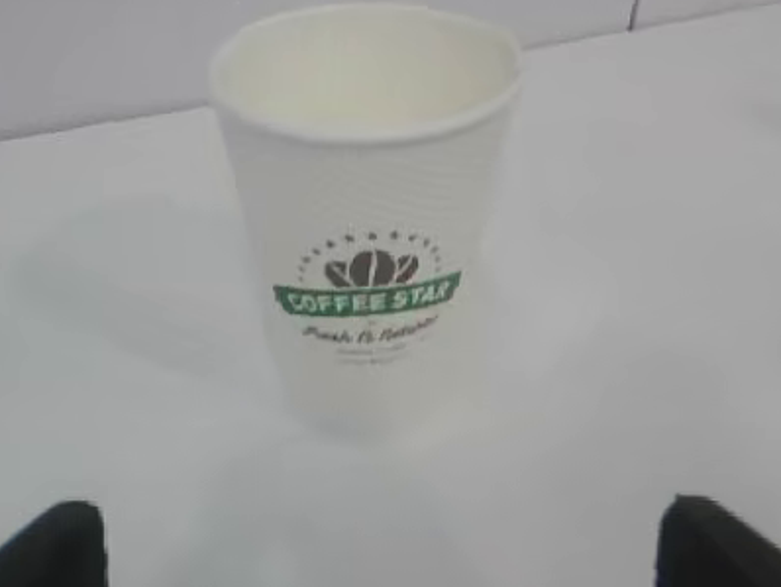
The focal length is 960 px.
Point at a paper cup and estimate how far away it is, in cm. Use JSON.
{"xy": [362, 114], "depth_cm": 30.7}
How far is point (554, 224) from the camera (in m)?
0.416
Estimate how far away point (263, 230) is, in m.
0.263
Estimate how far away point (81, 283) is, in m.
0.376
